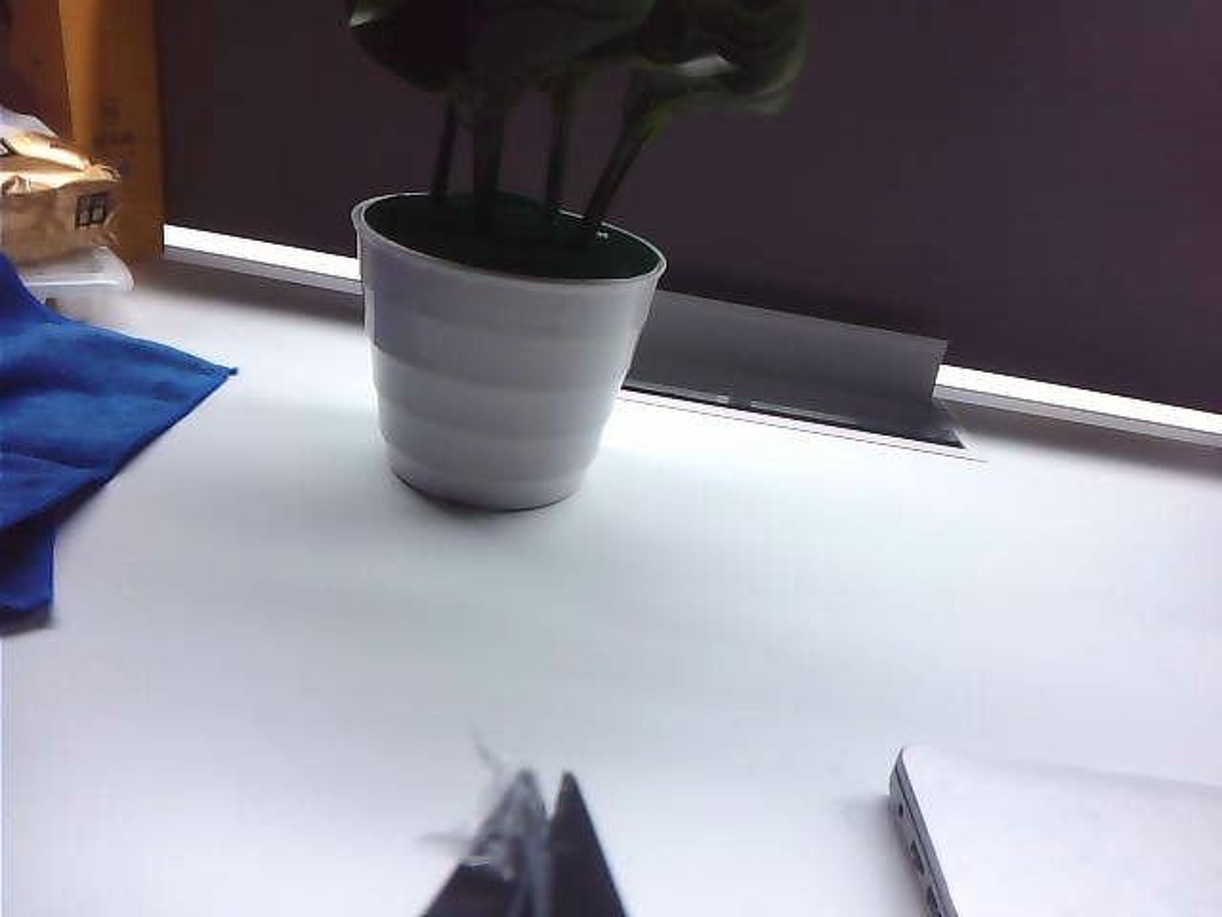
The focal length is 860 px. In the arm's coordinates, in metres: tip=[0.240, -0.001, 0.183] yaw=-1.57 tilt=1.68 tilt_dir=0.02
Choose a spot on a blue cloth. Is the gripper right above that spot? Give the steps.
Blue cloth: pixel (77, 428)
Spot straight below the gripper: below the picture
Offset right in the picture: about -0.257 m
Offset up in the picture: about 0.335 m
Picture right, in the arm's axes = (cos(yaw), sin(yaw)) = (cos(-1.57), sin(-1.57)) = (0.001, -1.000)
Picture up, in the arm's axes = (-sin(yaw), cos(yaw)) = (1.000, 0.001)
Move = offset right * picture right + offset up * picture up = -0.257 * (0.001, -1.000) + 0.335 * (1.000, 0.001) = (0.335, 0.257) m
New position = tip + move = (0.240, -0.001) + (0.335, 0.257) = (0.575, 0.256) m
Length of the move = sqrt(0.335^2 + 0.257^2) = 0.422 m
Lined up (within 0.02 m)? 0.422 >= 0.02, so no
